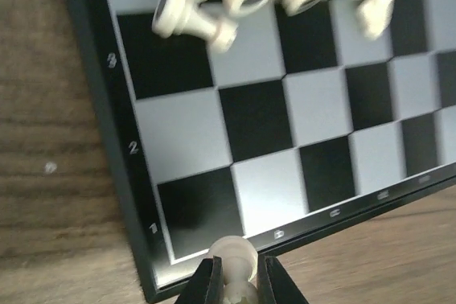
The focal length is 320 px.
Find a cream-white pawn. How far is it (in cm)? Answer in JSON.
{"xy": [177, 15], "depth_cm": 10.4}
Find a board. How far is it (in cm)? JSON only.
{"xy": [277, 141], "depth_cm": 13.9}
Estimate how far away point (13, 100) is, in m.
0.12
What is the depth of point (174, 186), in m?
0.12
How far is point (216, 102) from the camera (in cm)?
12.7
